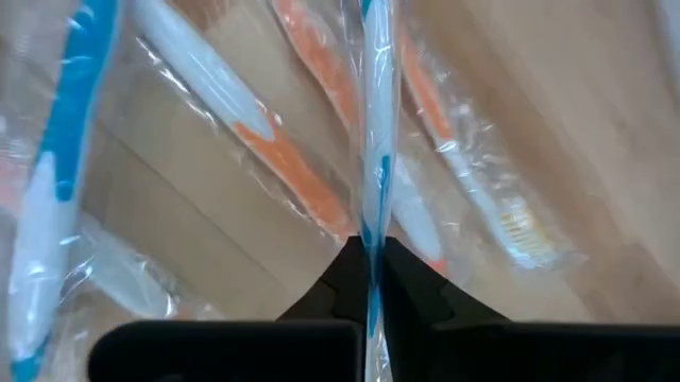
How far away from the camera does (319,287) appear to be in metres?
0.07

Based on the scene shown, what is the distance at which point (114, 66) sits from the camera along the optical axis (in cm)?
10.7

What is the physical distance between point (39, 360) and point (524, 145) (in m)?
0.19

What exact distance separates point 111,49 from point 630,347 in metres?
0.13

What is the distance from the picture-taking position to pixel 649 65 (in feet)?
0.50

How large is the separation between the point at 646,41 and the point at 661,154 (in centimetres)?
5.3

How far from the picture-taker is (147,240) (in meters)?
0.12

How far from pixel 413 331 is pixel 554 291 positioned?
0.13 metres

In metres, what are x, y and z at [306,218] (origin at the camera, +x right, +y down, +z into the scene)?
(-0.012, 0.009, 0.127)

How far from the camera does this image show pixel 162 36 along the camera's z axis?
0.349ft

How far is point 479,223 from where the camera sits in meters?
0.14

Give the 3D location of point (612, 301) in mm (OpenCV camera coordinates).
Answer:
(134, 54, 169)

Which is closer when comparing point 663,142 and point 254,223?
point 254,223

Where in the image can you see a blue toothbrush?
(374, 126)

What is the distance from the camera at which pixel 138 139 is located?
111mm

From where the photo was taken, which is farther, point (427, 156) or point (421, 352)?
point (427, 156)

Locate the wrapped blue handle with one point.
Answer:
(371, 229)

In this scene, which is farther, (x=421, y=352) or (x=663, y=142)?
(x=663, y=142)

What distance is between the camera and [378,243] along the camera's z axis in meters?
0.10
